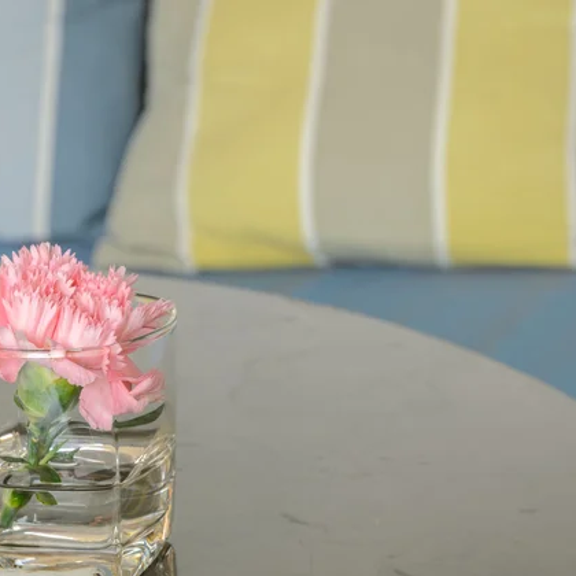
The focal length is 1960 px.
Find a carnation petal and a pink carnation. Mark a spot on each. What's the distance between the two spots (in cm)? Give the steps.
Carnation petal: at (98, 405), depth ≈ 63.5 cm
Pink carnation: at (62, 328), depth ≈ 62.8 cm
Difference across the image ≈ 2.7 cm
Depth difference = 63.5 - 62.8 = 0.7 cm
Distance = √(difference across the image² + depth difference²) = √(2.7² + 0.7²) = 2.8 cm
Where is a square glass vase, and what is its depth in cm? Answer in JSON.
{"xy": [61, 460], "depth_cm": 64.8}
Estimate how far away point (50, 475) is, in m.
0.647
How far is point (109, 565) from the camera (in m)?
0.649
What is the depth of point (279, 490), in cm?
73.7
